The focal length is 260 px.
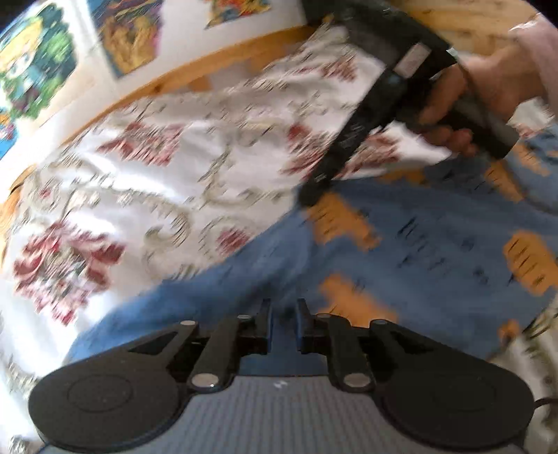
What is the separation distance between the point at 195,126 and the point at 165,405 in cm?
40.3

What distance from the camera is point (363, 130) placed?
0.535ft

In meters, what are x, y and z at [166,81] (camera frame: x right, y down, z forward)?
(-0.296, -0.415, 0.523)

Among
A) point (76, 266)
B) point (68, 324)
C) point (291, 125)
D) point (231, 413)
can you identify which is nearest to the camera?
point (231, 413)

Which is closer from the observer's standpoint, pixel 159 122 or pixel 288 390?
pixel 288 390

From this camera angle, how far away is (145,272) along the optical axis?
0.763 feet

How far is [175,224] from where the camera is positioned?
300mm

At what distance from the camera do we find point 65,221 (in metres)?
0.27

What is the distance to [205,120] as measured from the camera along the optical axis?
42.4cm

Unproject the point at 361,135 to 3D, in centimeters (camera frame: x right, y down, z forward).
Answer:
(5.6, -7.6, 16.6)

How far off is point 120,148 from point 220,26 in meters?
0.53

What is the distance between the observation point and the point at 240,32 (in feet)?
1.92

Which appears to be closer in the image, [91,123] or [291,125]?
[291,125]

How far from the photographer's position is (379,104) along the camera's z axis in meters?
0.15

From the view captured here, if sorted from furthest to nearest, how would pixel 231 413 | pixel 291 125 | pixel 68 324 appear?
pixel 291 125 → pixel 68 324 → pixel 231 413

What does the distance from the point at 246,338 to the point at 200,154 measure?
33.8 centimetres

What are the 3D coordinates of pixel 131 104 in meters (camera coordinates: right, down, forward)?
(-0.332, -0.304, 0.443)

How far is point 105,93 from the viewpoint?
1.607ft

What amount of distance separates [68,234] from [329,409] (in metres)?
0.34

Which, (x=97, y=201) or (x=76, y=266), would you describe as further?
(x=97, y=201)

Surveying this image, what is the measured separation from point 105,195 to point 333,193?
307mm

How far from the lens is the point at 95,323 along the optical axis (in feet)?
0.58
